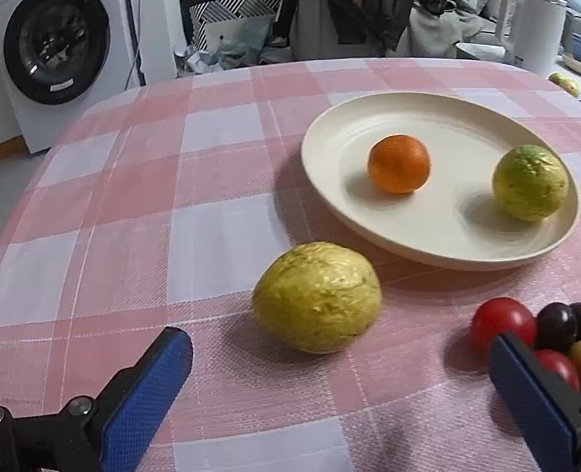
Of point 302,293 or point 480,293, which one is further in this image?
point 480,293

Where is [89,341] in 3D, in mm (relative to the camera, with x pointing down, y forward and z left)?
(66, 192, 130)

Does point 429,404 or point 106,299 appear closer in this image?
point 429,404

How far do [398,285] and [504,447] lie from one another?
0.382 ft

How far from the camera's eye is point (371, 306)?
0.160 meters

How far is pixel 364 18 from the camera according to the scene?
3.432ft

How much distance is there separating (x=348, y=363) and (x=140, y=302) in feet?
0.438

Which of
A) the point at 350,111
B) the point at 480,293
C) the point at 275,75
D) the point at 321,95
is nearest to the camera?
the point at 480,293

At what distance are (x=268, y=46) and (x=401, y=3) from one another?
77.0cm

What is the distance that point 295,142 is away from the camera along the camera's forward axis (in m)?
0.330

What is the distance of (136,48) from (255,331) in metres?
1.597

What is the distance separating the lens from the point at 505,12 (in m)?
0.727

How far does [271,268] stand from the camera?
0.170 m

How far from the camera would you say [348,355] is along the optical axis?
0.587 ft

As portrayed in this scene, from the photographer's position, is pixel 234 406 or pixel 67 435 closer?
pixel 67 435

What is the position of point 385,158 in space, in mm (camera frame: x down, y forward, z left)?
(-57, 245, -68)

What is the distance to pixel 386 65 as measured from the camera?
484 millimetres

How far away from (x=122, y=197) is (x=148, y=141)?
0.095 m

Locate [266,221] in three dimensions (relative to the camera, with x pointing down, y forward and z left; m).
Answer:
(-0.011, 0.256, 0.017)

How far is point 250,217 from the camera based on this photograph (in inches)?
10.25

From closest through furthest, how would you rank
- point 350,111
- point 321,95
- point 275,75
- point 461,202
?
point 461,202 < point 350,111 < point 321,95 < point 275,75

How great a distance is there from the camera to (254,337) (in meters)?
0.191

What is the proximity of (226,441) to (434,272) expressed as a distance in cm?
15.9
